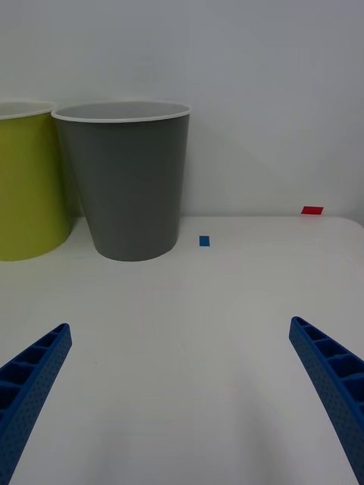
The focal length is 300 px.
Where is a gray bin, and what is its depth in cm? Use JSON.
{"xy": [129, 181], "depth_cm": 42.6}
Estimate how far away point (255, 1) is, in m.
0.43
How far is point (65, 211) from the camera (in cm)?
57.4
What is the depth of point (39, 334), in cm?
38.7
